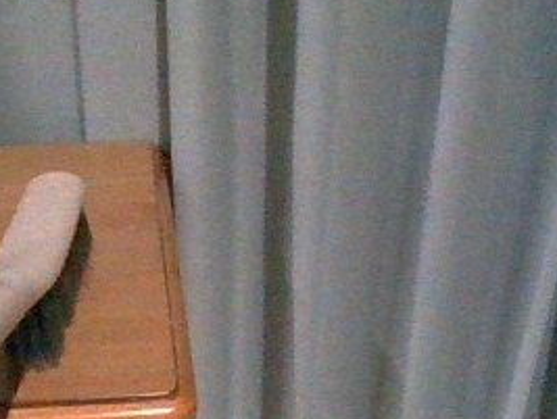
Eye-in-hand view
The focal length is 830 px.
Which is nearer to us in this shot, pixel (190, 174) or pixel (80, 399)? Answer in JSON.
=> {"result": "pixel (80, 399)"}
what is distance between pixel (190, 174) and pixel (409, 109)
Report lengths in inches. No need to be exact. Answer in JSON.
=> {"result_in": 9}
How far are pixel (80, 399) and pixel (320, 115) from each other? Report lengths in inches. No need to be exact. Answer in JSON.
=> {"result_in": 17}
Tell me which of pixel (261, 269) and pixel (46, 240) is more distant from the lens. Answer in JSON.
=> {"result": "pixel (261, 269)"}
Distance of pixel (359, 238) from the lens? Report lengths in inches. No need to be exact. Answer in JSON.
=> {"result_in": 35}
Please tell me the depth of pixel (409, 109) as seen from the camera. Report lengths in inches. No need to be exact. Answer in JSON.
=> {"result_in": 33}
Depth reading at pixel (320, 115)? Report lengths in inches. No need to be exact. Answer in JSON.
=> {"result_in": 31}
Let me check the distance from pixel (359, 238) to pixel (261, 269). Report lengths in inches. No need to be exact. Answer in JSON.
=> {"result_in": 4}
